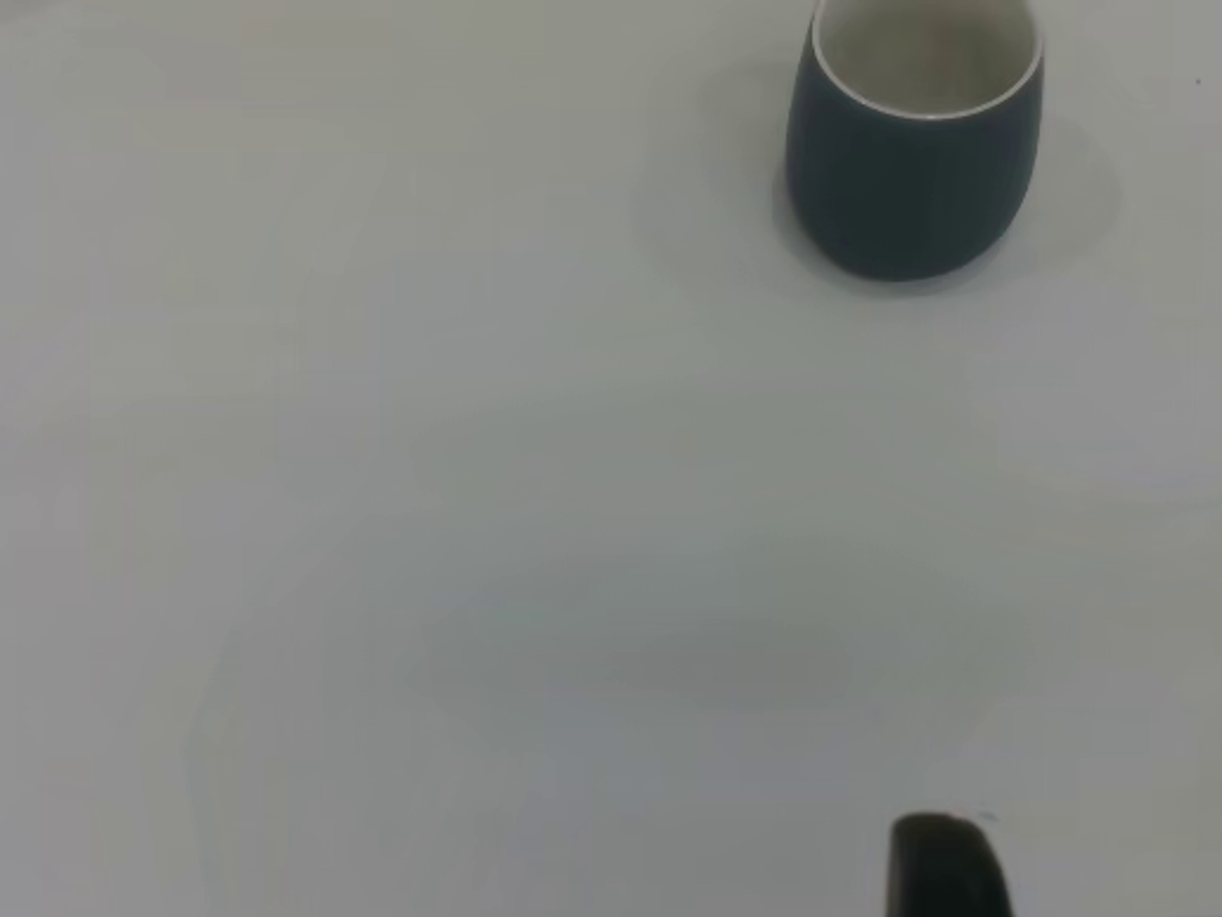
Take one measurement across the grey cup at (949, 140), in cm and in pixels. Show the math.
Real size ≈ 8.8 cm
Opposite edges: (787, 140), (1038, 140)
Apparent size = 1038 − 787 = 251 px
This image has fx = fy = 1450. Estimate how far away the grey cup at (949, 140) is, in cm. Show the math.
Depth = focal length × real size ÷ apparent size = 1450 × 8.8 ÷ 251 = 50.8 cm
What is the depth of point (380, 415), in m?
0.536
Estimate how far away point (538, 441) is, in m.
0.530
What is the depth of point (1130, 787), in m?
0.469
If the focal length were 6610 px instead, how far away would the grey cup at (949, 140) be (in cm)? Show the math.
Depth = focal length × real size ÷ apparent size = 6610 × 8.8 ÷ 251 = 231.7 cm
